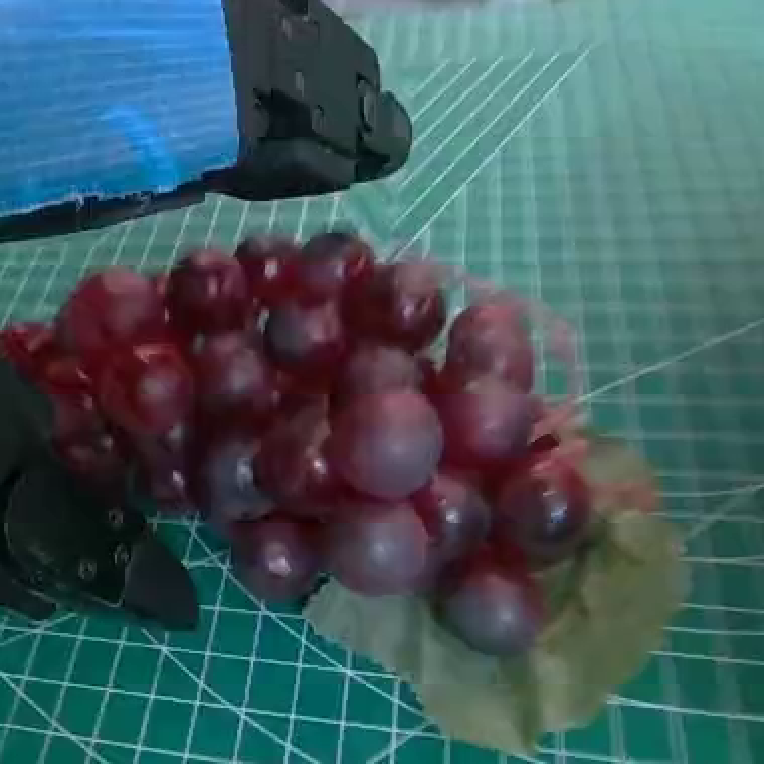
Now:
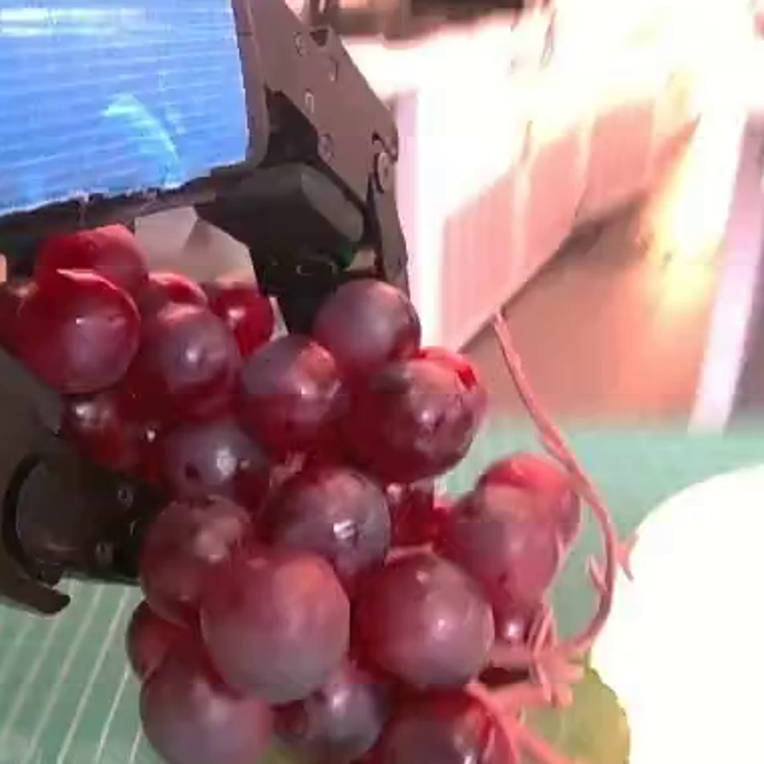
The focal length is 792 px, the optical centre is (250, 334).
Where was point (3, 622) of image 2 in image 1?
hidden
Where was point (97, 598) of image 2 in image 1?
hidden
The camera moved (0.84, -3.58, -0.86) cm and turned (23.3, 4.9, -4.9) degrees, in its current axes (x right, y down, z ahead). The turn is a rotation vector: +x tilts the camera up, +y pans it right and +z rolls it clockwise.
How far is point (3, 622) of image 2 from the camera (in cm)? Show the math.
Same point in image 1: hidden, so can't triangulate
Estimated depth ≈ 26.9 cm
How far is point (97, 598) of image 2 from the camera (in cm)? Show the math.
Same point in image 1: hidden, so can't triangulate
Estimated depth ≈ 27.7 cm
